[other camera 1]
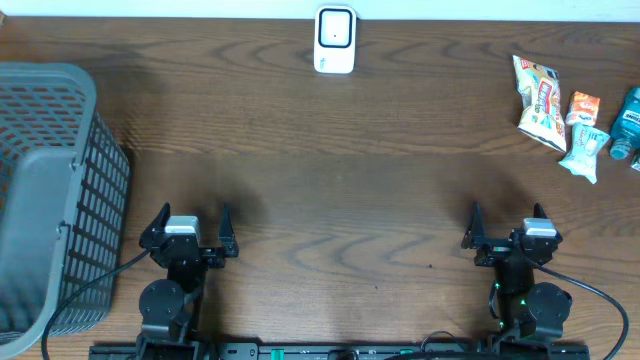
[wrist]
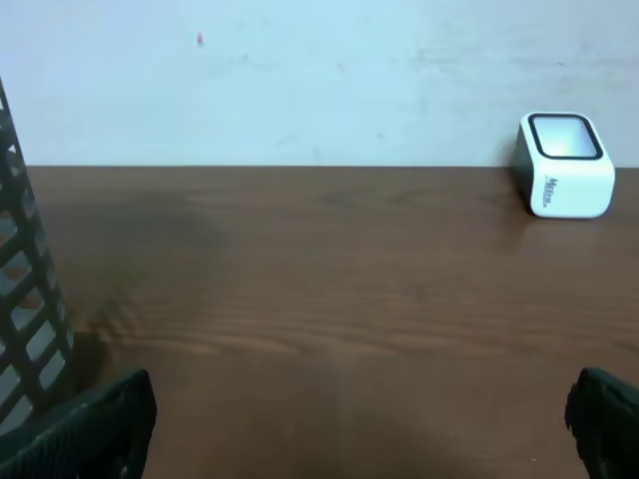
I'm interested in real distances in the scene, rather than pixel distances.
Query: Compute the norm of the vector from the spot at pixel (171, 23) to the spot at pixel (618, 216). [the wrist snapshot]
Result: Approximately 22.6 inches
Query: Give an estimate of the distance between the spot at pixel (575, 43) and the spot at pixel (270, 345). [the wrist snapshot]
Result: Approximately 19.6 inches
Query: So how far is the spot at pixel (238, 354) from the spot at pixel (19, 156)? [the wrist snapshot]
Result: Approximately 7.0 inches
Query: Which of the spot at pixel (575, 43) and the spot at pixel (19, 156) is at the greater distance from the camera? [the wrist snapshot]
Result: The spot at pixel (575, 43)
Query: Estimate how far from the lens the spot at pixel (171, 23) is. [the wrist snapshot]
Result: Approximately 21.2 inches
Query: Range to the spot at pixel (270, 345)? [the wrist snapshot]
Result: Approximately 12.7 inches
